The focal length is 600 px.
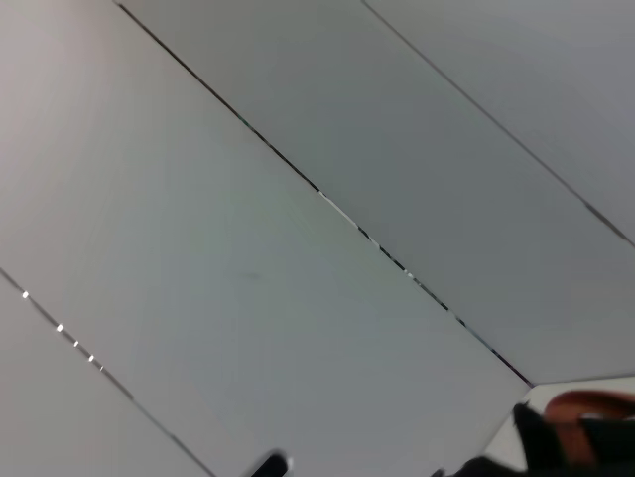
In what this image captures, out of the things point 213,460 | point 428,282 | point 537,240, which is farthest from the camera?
point 428,282

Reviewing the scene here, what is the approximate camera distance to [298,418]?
0.85 m

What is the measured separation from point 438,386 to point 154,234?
0.47 meters

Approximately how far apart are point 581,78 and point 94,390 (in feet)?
2.28

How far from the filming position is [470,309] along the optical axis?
86.8 cm

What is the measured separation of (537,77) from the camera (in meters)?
0.48

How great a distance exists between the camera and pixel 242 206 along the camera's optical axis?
91.1 cm

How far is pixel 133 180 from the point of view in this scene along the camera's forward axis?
895 millimetres

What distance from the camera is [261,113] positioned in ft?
2.89

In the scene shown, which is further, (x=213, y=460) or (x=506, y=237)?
(x=213, y=460)

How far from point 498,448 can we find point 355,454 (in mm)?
200

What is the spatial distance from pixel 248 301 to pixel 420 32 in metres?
0.48

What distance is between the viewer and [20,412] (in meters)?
0.79

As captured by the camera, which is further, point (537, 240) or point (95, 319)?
point (95, 319)

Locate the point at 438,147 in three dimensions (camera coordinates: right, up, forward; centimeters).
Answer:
(12.1, 9.9, 64.1)

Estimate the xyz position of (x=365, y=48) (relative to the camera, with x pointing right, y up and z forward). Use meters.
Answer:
(0.042, 0.194, 0.609)

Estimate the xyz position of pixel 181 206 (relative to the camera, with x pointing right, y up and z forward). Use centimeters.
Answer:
(-21.3, 5.1, 89.7)

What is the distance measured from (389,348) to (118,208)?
44.8cm

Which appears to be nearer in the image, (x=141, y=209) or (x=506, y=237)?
(x=506, y=237)

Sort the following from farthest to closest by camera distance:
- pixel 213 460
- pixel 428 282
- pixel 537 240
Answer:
pixel 428 282 > pixel 213 460 > pixel 537 240

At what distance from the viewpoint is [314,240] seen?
0.92m

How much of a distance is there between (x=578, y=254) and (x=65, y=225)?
0.68 metres

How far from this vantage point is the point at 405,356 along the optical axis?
2.937ft
